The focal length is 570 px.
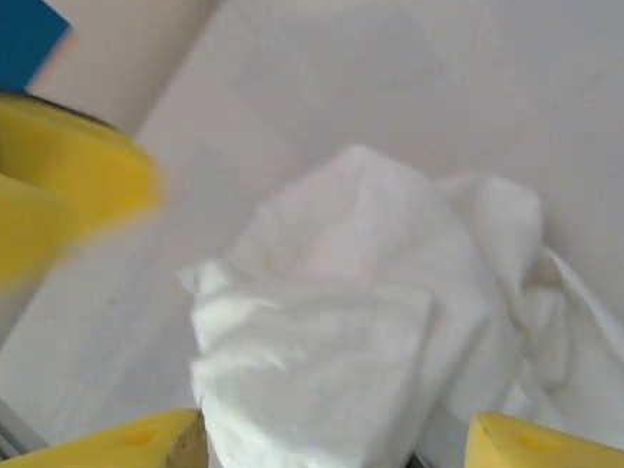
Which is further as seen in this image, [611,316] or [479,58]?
[479,58]

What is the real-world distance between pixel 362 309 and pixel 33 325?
550 mm

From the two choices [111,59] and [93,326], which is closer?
[93,326]

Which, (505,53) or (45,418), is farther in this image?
(45,418)

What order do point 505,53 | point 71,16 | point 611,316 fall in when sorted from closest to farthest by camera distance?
point 611,316 < point 505,53 < point 71,16

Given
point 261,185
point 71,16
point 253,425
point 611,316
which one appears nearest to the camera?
point 253,425

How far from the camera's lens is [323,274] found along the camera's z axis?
0.27 meters

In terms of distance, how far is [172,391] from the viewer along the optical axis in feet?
1.50

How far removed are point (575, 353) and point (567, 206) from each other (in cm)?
9.3

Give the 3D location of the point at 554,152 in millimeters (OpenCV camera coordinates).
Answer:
(156, -52, 357)

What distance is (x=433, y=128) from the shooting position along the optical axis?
435mm

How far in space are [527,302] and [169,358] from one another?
12.21 inches

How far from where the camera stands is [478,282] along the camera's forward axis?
0.25 meters

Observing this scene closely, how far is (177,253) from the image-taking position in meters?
0.56

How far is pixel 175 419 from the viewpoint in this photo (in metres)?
0.09

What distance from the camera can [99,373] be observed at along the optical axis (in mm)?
533

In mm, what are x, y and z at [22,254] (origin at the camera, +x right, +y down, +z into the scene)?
(-60, 4, 118)

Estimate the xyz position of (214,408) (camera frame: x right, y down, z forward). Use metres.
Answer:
(-0.044, 0.079, 0.256)

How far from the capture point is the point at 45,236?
4.73 inches

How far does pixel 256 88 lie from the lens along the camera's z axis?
2.103 ft

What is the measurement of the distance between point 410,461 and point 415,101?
29.9cm

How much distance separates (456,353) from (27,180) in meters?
0.17

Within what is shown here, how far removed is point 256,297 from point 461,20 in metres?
0.35
